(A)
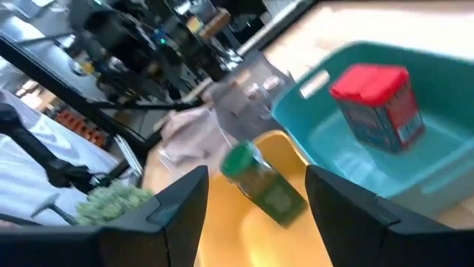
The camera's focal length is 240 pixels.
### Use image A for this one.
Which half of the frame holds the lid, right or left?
right

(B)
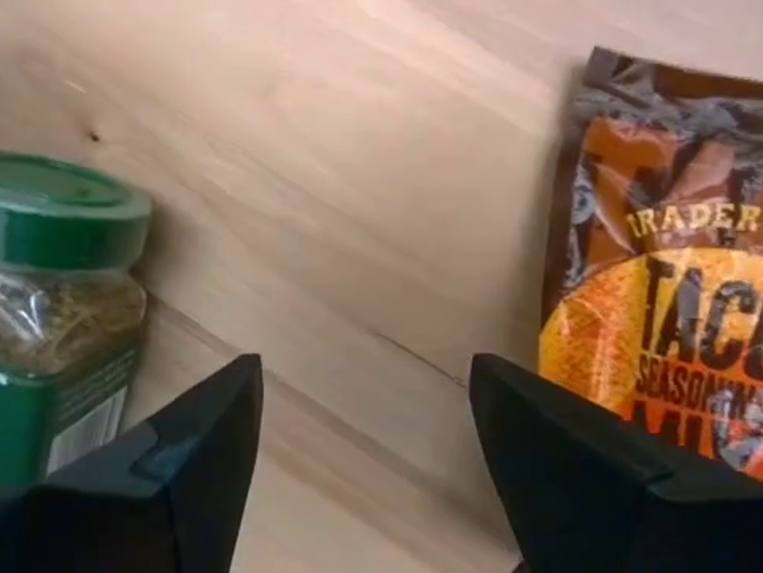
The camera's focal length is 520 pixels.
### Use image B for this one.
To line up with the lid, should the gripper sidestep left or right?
left

